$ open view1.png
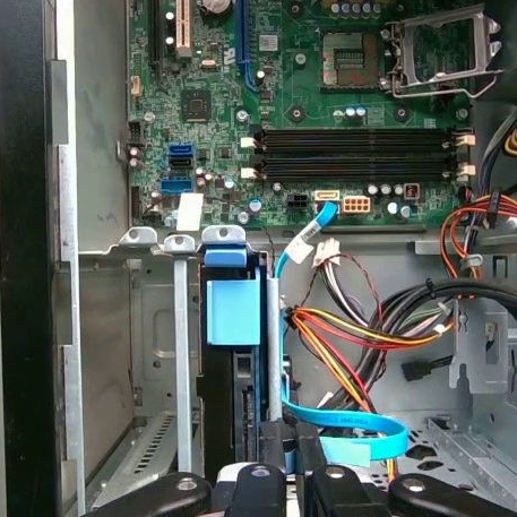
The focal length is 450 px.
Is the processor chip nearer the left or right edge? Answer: right
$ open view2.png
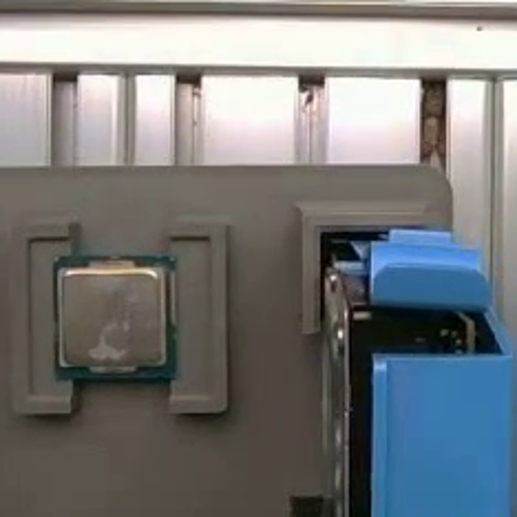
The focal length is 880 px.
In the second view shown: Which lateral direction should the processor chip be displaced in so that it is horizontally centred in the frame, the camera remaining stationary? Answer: right
